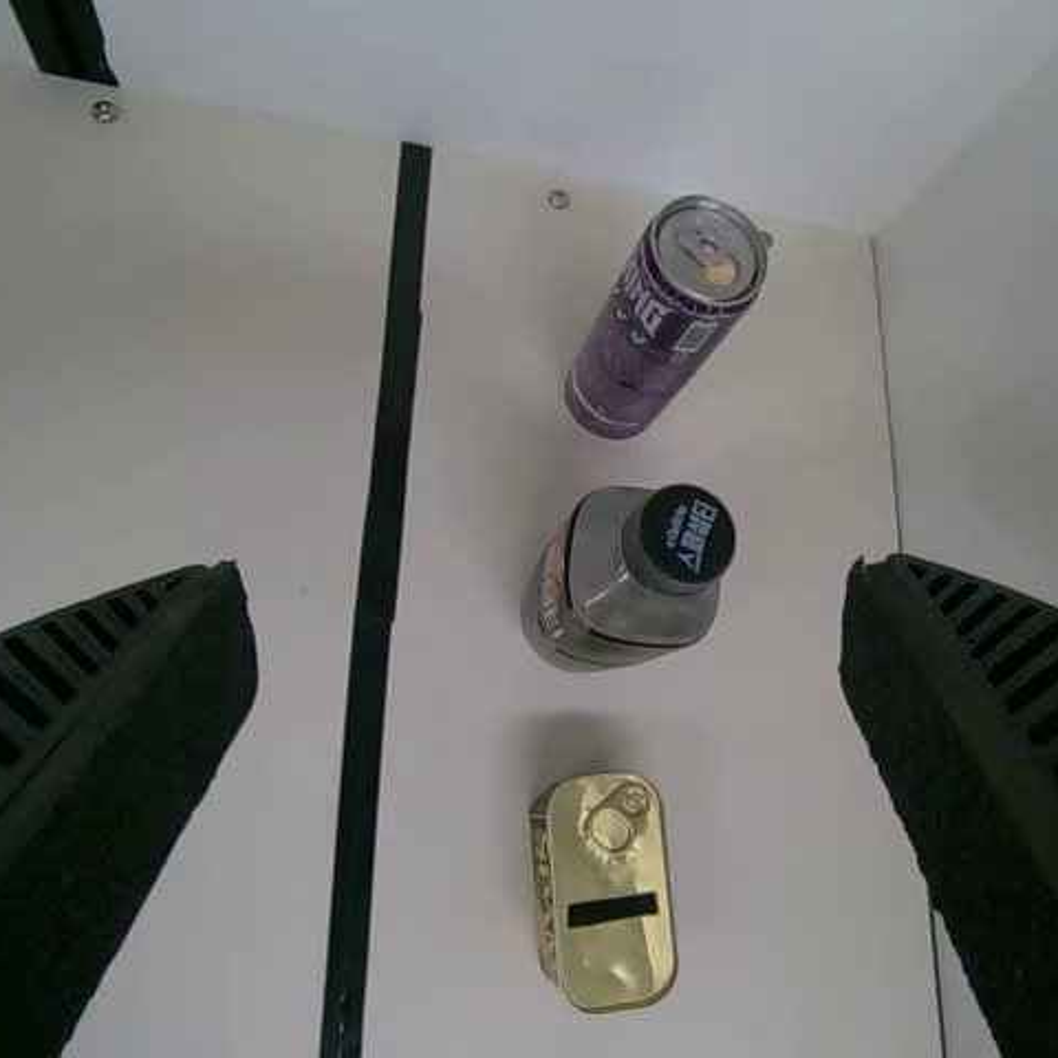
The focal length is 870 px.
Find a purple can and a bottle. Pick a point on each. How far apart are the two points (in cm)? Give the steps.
Purple can: at (693, 274), depth ≈ 36.9 cm
Bottle: at (624, 585), depth ≈ 33.5 cm
Offset in the image plane ≈ 13.4 cm
Depth offset = 36.9 - 33.5 = 3.4 cm
Straight-line distance = √(offset in the image plane² + depth offset²) = √(13.4² + 3.4²) = 13.8 cm
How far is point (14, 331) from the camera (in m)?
0.427
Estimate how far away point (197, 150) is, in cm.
48.2
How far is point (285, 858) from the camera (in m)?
0.395
